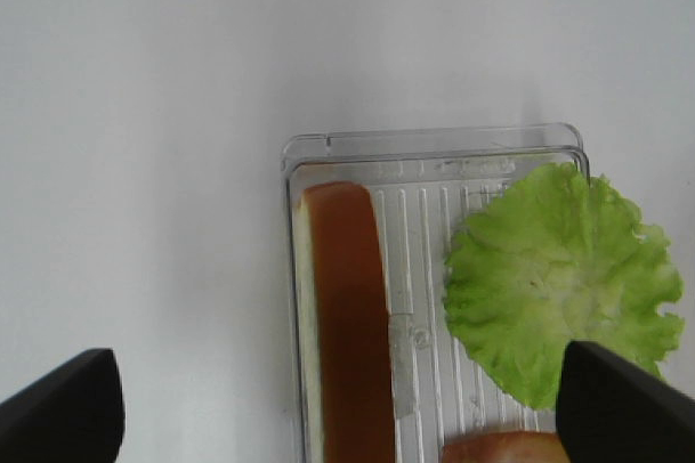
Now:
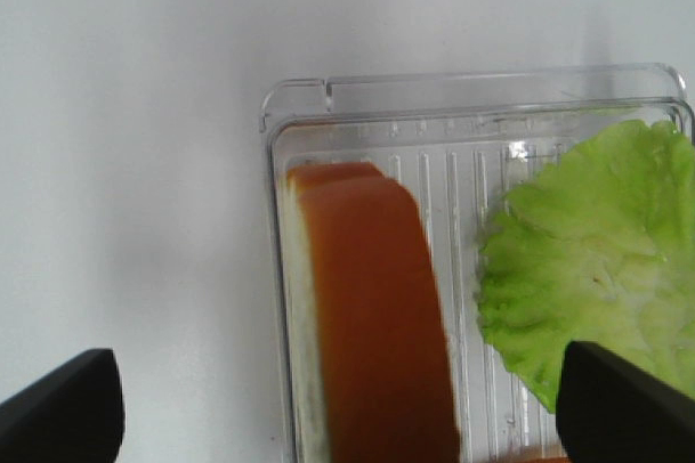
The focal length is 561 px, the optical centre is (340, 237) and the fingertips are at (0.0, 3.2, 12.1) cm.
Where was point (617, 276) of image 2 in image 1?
[546, 279]
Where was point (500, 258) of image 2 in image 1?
[460, 268]
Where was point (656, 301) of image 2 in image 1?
[573, 295]
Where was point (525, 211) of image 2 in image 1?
[479, 232]
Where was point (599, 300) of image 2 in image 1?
[535, 298]
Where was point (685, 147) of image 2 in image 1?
[579, 179]
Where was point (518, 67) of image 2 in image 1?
[469, 126]
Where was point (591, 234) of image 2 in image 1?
[527, 248]
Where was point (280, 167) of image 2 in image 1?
[294, 196]
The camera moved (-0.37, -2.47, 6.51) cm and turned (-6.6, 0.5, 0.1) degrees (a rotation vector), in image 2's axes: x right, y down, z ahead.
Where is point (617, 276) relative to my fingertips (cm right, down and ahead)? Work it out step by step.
Same point in image 1: (546, 279)
Lens distortion: small
Without the rotation = (546, 279) rotated by (6.6, -0.5, -0.1) degrees = (540, 214)
Parallax in x = 540 - 617 = -77 px
Pixels from centre = 540 - 340 = 200 px
Depth = (focal length · move right - pixels from centre · move ahead) / parallax = (561 · (-0.37) - 200 · 6.51) / (-77) = (-207.57 - 1302) / (-77) = -1509.57 / (-77) = 19.6 cm
Right of the camera = (x - centre x) · depth / focal length = (617 - 340) · 19.6 / 561 = 9.7 cm
Down from the camera = (y - centre y) · depth / focal length = (276 - 237) · 19.6 / 561 = 1.4 cm
Offset = (right, down, depth) - fingertips = (9.7, 1.4, 19.6) - (0.0, 3.2, 12.1) = (9.7, -1.8, 7.5) cm
Between the fingers? no
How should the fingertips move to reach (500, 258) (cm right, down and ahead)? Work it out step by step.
Same point in image 1: (460, 268)
Lens distortion: small
Without the rotation = (460, 268) rotated by (6.6, -0.5, -0.1) degrees = (455, 203)
Parallax in y = 203 - 258 = -55 px
Pixels from centre = 203 - 237 = -34 px
Depth = (focal length · move down - pixels from centre · move ahead) / parallax = (561 · (-2.47) - (-34) · 6.51) / (-55) = (-1385.67 - (-221.34)) / (-55) = -1164.33 / (-55) = 21.2 cm
Right of the camera = (x - centre x) · depth / focal length = (500 - 340) · 21.2 / 561 = 6.0 cm
Down from the camera = (y - centre y) · depth / focal length = (258 - 237) · 21.2 / 561 = 0.8 cm
Offset = (right, down, depth) - fingertips = (6.0, 0.8, 21.2) - (0.0, 3.2, 12.1) = (6.0, -2.4, 9.1) cm
Between the fingers? no
